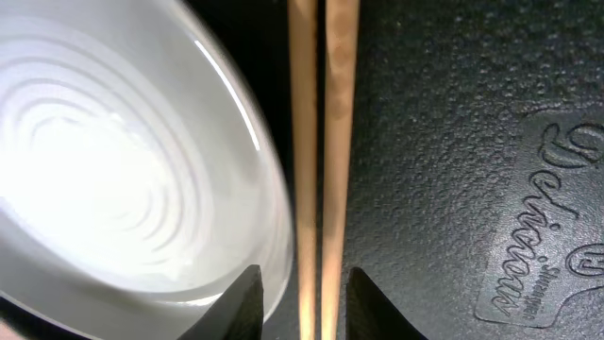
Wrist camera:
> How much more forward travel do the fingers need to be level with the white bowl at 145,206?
4.0cm
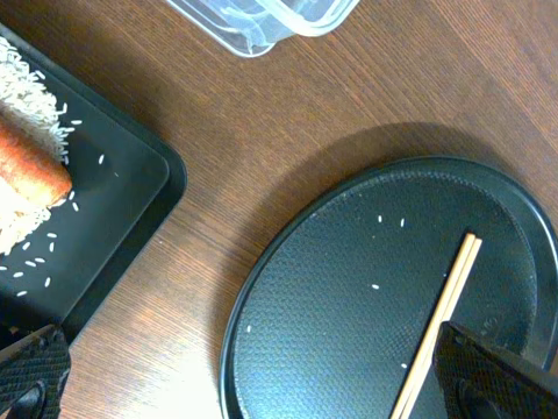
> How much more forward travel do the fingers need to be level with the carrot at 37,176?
14.3cm
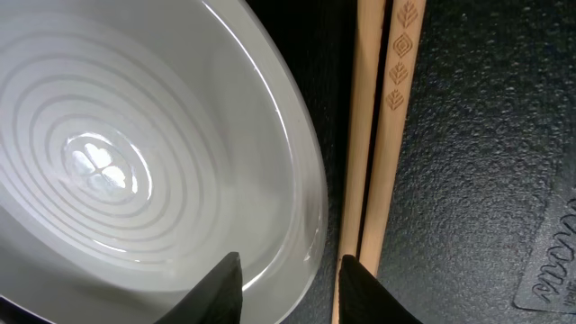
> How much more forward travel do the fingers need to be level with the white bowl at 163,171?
2.5cm
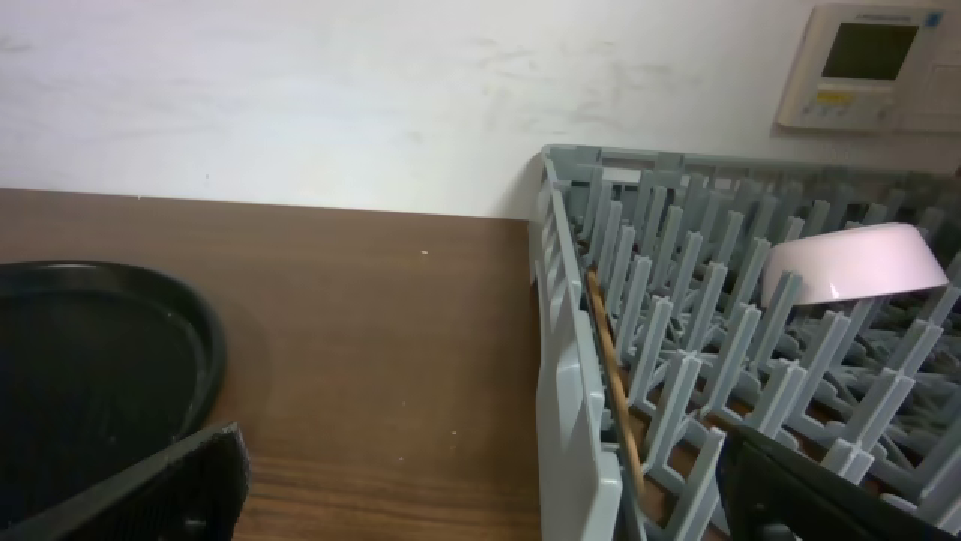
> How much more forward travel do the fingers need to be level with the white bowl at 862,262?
23.4cm
